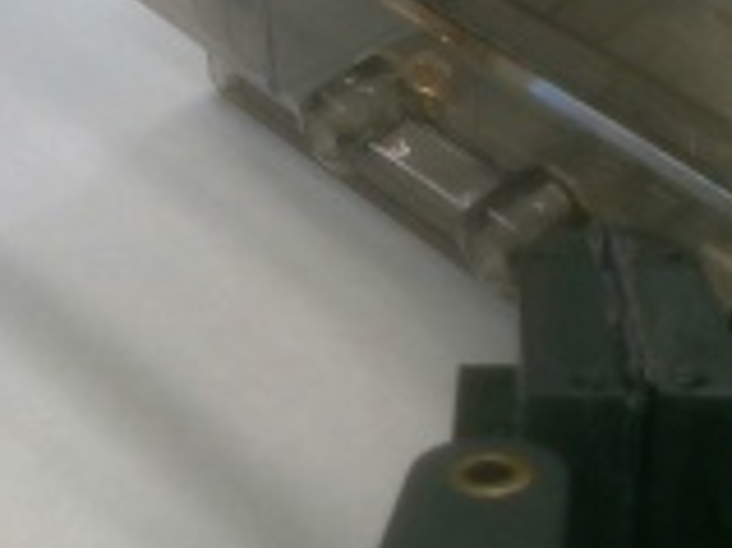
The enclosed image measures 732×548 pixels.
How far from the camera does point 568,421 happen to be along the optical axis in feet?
0.252

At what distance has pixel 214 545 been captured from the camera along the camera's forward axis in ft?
0.586

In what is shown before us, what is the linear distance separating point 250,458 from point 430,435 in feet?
0.109

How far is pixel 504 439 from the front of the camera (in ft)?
0.249

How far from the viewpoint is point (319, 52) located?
13.5 cm

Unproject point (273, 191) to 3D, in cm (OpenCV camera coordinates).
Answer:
(-2.0, -1.9, 23.1)

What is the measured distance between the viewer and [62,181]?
0.234m

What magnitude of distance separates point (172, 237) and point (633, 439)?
160mm

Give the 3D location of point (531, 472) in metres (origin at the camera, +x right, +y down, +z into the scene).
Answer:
(0.012, 0.014, 0.070)

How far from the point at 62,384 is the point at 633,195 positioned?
137 millimetres

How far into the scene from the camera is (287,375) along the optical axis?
0.200m

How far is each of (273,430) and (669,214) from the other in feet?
0.381

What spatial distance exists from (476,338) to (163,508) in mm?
67

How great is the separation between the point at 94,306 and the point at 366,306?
0.054 m

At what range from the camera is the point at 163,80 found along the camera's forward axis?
0.838 feet

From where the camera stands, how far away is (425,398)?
195 mm

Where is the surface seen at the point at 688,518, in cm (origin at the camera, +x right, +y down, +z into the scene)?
(2.5, 1.9, 7.5)

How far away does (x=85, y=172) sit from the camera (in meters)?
0.236
